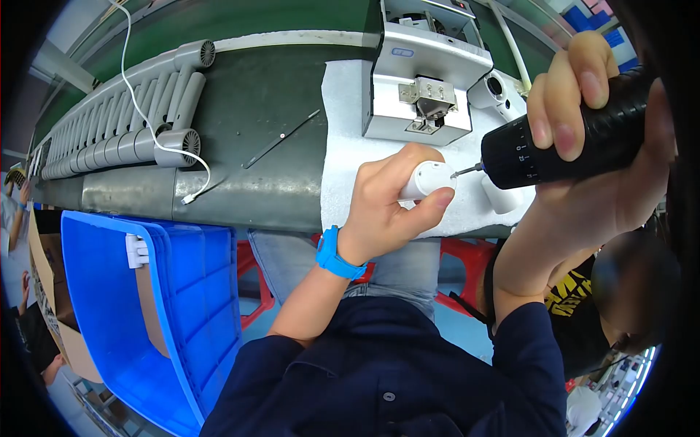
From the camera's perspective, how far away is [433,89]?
0.641ft

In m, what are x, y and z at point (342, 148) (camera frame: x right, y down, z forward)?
(0.001, -0.086, 0.287)

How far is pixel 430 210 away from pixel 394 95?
0.493ft

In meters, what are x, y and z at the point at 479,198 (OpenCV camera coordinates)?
(0.213, -0.023, 0.301)

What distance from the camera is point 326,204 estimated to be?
0.289 m

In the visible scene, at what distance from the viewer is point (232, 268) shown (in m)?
0.551

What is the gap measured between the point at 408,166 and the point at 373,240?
0.067 metres

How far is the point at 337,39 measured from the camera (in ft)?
0.965

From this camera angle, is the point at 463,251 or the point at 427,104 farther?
the point at 463,251

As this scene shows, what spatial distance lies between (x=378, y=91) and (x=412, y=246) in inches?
14.13

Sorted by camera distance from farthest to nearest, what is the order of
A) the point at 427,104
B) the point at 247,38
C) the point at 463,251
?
the point at 463,251
the point at 247,38
the point at 427,104

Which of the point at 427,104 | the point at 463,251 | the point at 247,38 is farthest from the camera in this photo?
the point at 463,251

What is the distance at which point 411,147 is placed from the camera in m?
0.139

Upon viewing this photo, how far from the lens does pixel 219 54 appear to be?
0.934ft

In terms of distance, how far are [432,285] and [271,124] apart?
0.471m

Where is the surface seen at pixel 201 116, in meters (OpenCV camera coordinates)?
(-0.227, -0.156, 0.286)

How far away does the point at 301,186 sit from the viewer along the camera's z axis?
29.5 cm

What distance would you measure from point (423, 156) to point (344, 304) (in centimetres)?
34.7

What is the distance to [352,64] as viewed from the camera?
28.8 centimetres

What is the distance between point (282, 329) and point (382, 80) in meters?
0.344

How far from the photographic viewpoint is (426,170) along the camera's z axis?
138 millimetres

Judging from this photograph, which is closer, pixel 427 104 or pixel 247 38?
pixel 427 104
